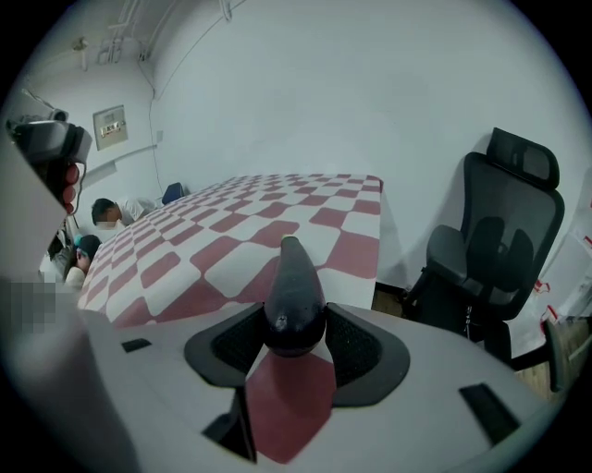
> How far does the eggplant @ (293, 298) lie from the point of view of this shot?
Estimated at 0.094 meters.
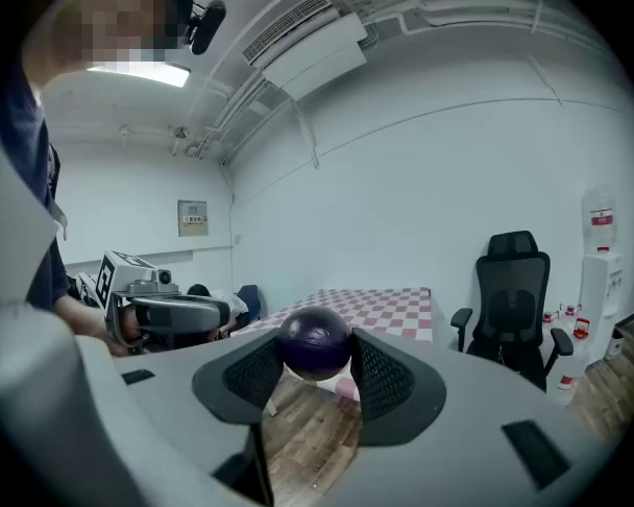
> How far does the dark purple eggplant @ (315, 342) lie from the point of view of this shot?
Estimated at 0.086 meters.
